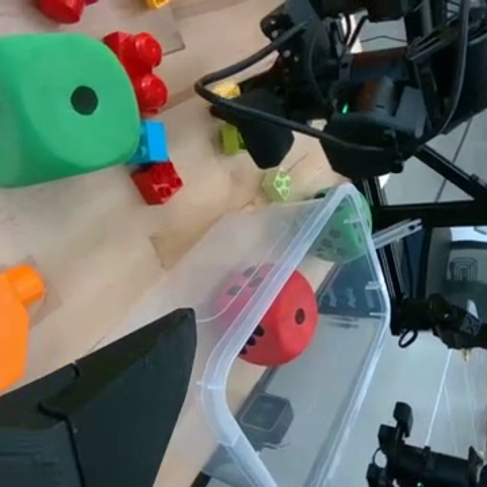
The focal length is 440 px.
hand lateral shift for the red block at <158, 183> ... left 137 mm
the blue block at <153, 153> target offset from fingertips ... left 135 mm / up 6 mm / forward 264 mm
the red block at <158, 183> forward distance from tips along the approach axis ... 276 mm
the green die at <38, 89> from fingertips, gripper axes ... left 154 mm / up 55 mm / forward 150 mm
